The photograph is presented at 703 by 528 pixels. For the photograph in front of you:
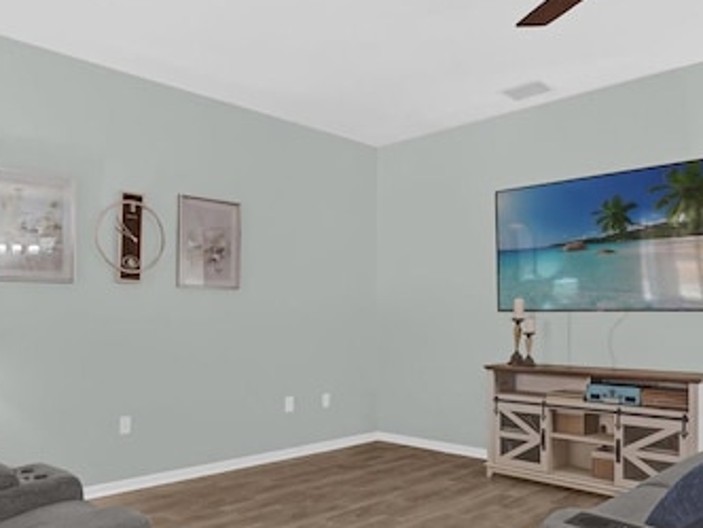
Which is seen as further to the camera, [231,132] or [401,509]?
[231,132]

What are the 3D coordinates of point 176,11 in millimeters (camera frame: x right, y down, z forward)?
(-909, -1306, 3547)

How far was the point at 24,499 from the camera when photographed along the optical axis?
205 cm

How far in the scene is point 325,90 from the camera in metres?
4.65

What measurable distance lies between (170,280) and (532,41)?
2.77 meters

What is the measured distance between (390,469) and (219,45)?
9.95 feet

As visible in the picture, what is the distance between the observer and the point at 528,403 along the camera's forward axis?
13.6ft

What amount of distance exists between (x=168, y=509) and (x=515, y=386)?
2.48m

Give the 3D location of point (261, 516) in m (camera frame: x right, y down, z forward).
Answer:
(-0.50, 1.41, 3.47)

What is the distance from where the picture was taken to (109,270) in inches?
164

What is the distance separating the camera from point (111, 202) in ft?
13.9

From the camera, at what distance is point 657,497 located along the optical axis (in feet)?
6.98

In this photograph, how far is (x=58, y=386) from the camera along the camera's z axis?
387 centimetres

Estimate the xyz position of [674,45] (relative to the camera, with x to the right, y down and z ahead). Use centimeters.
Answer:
(190, -127, 382)

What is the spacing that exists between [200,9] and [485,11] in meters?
1.50

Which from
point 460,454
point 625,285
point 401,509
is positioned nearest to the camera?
point 401,509

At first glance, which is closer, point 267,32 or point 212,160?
point 267,32

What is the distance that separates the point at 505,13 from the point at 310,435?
3411 millimetres

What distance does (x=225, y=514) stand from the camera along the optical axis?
3.52 m

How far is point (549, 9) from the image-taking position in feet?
8.04

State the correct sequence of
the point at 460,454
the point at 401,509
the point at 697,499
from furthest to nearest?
the point at 460,454
the point at 401,509
the point at 697,499

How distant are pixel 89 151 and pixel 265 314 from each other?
167cm
